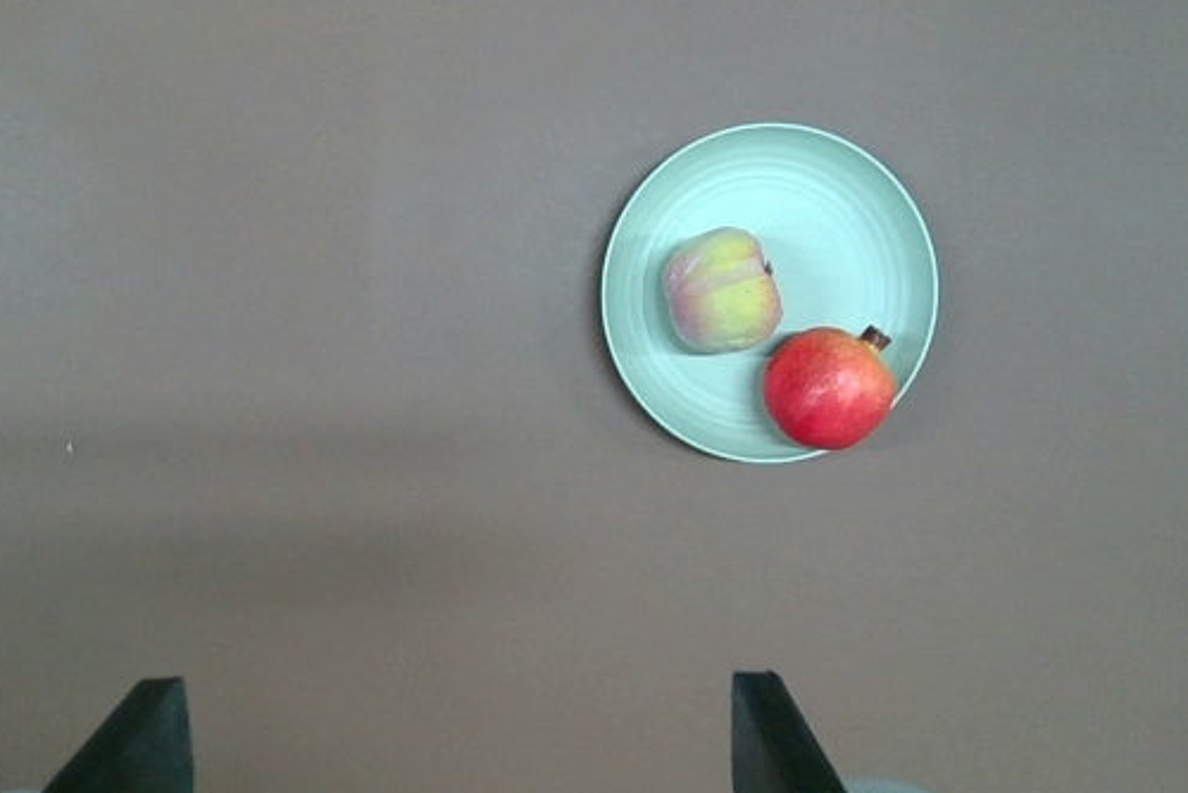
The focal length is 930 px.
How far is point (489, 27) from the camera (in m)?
0.622
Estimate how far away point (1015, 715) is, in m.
0.652
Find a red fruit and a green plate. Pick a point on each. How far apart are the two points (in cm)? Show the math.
Red fruit: at (832, 389), depth ≈ 57.1 cm
Green plate: at (841, 232), depth ≈ 63.0 cm
Gap in the image plane ≈ 10.9 cm
Depth gap = 63.0 - 57.1 = 5.9 cm
Straight-line distance = √(gap in the image plane² + depth gap²) = √(10.9² + 5.9²) = 12.4 cm
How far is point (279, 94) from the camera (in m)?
0.623
